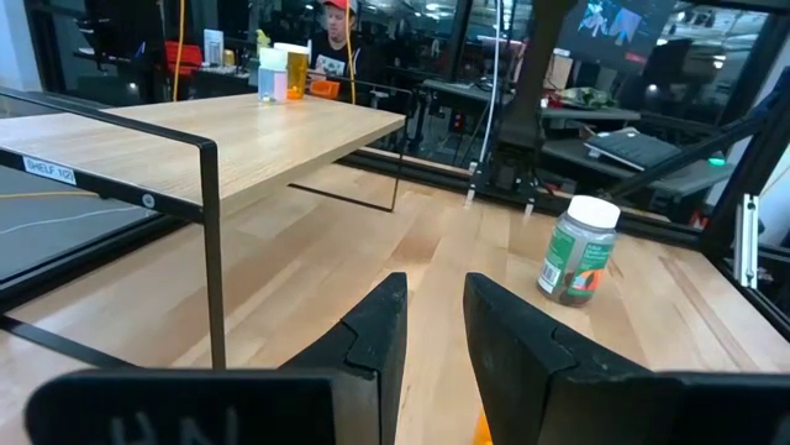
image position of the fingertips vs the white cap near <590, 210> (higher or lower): Lower.
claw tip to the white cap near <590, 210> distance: 15.6 inches.
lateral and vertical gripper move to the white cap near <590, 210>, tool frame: Right 8.0 inches and down 3.2 inches.
